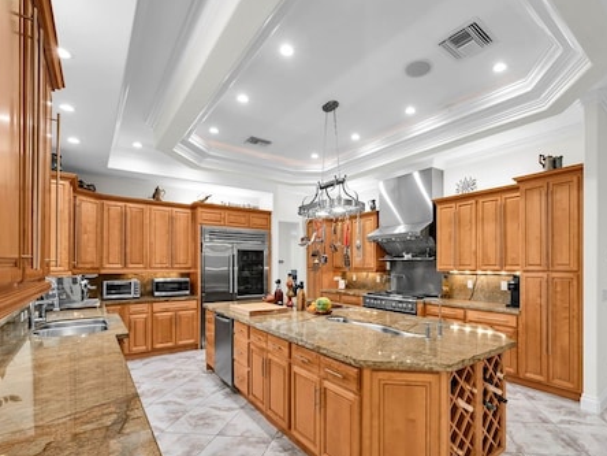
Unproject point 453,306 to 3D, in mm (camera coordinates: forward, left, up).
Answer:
(4058, -2006, -1039)

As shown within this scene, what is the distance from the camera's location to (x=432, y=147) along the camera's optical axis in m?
4.30

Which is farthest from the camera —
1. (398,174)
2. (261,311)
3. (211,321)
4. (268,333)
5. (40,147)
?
(398,174)

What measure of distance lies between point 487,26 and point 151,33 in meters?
2.49

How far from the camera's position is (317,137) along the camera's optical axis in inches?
190

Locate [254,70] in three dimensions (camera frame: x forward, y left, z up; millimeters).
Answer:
(3220, 400, 1417)

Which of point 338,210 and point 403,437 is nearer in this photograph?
point 403,437

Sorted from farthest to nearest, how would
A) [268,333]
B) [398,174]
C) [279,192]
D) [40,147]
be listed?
[279,192] → [398,174] → [268,333] → [40,147]

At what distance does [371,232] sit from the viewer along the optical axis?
5.88 metres

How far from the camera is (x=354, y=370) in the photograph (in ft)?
5.98

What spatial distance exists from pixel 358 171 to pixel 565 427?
4.44 meters

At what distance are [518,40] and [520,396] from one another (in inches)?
132

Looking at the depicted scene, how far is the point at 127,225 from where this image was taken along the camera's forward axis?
5493 mm

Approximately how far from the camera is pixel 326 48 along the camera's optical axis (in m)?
2.78

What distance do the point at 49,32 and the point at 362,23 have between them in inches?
71.5

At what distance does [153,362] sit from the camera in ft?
16.1

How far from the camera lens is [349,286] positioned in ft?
21.9

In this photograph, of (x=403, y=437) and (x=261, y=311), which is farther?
(x=261, y=311)

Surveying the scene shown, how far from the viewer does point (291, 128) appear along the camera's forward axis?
178 inches

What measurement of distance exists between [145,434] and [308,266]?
19.1 feet

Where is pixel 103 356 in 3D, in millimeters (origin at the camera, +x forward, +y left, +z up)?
(2083, 1151, -769)

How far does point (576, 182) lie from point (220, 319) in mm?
4063

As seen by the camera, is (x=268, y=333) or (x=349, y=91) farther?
(x=349, y=91)
